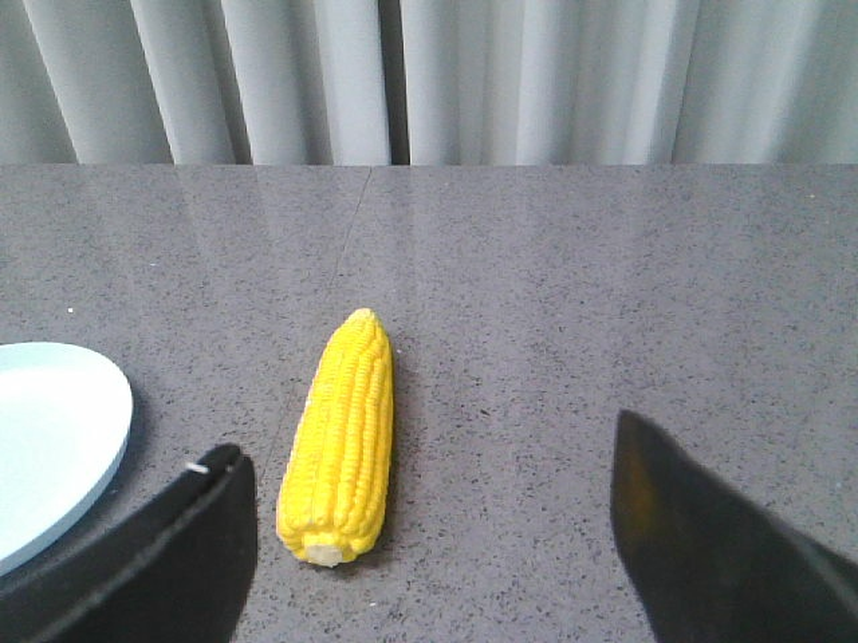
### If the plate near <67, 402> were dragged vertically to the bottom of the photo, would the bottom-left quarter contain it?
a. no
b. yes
b. yes

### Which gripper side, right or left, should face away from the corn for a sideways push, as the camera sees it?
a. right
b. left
a. right

